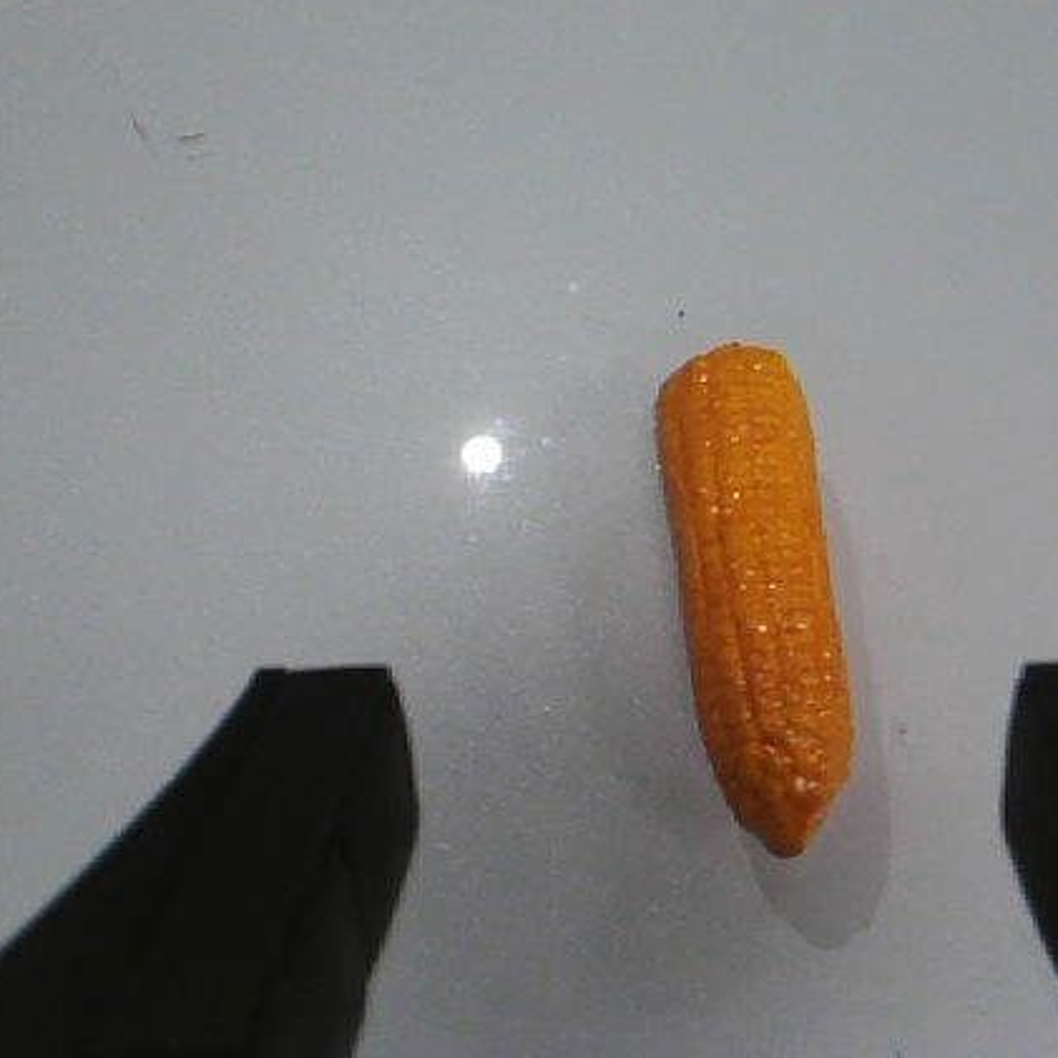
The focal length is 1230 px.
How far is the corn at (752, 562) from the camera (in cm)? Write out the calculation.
Physical size: about 13.5 cm
Opposite edges: (721, 348), (795, 853)
Apparent size = sqrt((795 - 721)^2 + (853 - 348)^2) = 510 px
Depth = focal length * physical size / apparent size = 1230 * 13.5 / 510 = 32.6 cm
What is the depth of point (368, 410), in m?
0.390
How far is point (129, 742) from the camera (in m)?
0.337
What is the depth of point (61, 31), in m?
0.494
